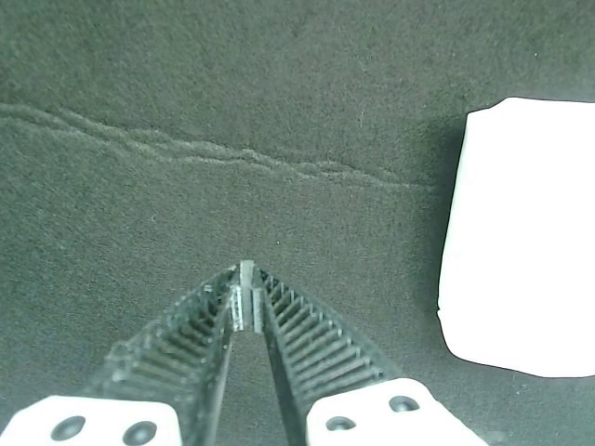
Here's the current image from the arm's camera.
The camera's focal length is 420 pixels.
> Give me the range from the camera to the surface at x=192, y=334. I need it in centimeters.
10.0 centimeters
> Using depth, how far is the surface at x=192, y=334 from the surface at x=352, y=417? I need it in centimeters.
4.2 centimeters
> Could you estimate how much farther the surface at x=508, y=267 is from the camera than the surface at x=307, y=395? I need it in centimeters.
14.2 centimeters
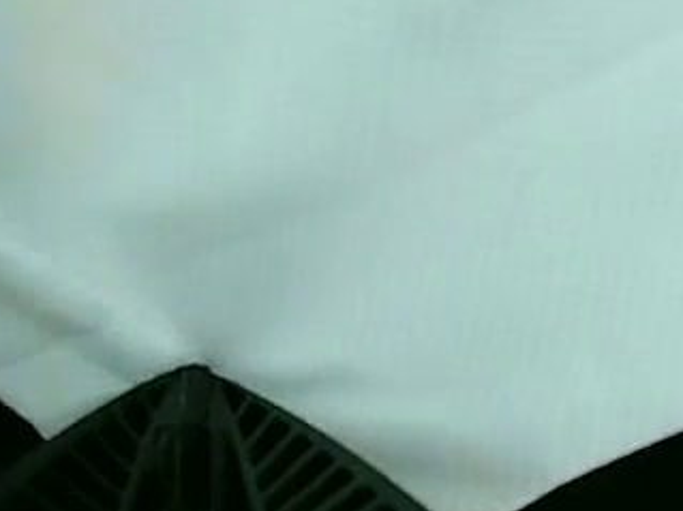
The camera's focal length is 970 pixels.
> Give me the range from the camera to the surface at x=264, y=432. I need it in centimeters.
13.0 centimeters
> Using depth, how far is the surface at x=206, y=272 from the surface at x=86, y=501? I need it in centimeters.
4.9 centimeters
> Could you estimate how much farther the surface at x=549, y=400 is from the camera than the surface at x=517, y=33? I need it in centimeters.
2.4 centimeters
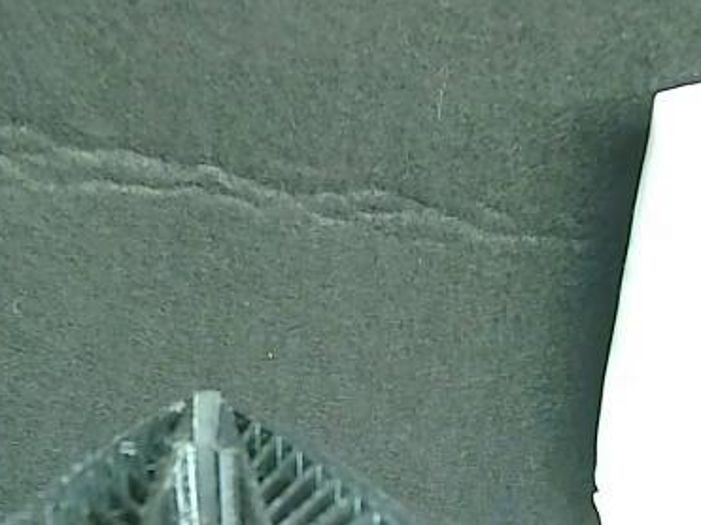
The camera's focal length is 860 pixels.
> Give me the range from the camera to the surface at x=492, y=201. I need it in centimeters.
21.9 centimeters
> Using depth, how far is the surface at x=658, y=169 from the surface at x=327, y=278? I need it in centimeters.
8.4 centimeters
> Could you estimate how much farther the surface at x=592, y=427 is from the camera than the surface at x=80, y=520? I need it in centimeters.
14.8 centimeters
